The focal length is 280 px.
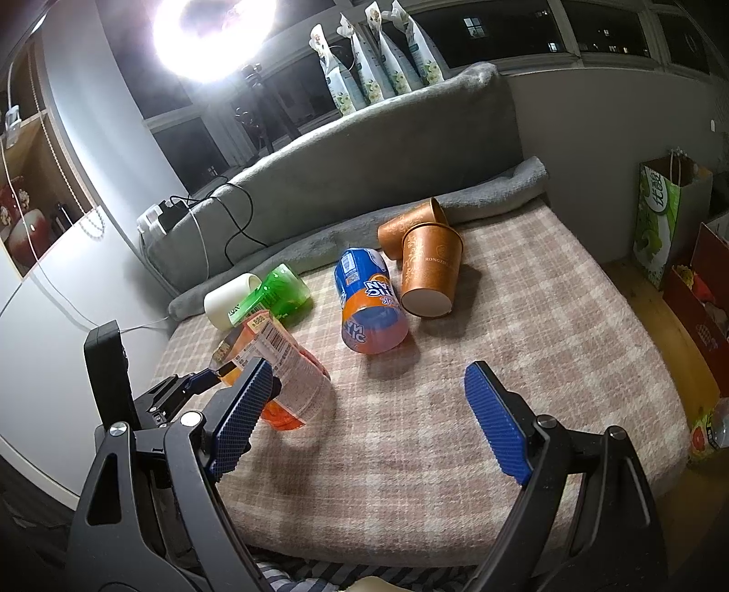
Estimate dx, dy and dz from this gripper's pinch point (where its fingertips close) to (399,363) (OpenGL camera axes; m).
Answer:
(0.032, -0.037, -0.137)

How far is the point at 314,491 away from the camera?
0.636 feet

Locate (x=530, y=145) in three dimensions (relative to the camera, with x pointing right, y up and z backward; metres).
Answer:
(0.261, 0.226, -0.347)

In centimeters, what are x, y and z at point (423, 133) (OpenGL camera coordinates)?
(8.4, 22.7, -36.2)

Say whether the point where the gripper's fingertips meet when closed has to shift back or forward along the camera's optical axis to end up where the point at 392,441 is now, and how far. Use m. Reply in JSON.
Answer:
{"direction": "forward", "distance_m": 0.078}

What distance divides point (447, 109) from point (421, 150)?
0.078m

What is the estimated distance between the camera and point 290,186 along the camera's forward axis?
17.15 inches

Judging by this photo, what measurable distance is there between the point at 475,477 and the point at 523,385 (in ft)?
0.271

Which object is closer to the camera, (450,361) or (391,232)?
(450,361)

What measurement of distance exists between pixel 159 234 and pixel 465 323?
627mm

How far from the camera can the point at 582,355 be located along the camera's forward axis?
6.98 inches

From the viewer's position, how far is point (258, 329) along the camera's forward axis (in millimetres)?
211

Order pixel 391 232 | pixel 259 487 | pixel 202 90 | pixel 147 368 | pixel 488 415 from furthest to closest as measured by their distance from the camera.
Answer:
pixel 202 90, pixel 147 368, pixel 391 232, pixel 259 487, pixel 488 415

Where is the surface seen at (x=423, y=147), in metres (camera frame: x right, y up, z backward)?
(0.087, 0.210, -0.378)

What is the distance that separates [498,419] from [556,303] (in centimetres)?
20.4

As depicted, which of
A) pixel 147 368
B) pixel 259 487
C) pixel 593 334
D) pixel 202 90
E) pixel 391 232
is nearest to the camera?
pixel 593 334

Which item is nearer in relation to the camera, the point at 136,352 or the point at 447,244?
the point at 447,244

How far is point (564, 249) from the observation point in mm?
264

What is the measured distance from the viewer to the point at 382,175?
413 millimetres

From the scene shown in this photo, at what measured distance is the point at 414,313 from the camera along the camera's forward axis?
0.945 feet

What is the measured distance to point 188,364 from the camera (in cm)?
44.1

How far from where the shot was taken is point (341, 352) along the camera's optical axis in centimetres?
31.4

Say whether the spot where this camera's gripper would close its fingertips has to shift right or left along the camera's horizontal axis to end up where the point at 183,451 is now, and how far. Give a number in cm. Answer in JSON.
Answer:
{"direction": "left", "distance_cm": 5.1}

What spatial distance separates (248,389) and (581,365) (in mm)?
234

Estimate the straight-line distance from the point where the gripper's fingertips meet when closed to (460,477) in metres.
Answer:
0.125

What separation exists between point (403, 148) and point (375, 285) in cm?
23.6

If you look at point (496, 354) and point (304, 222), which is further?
point (304, 222)
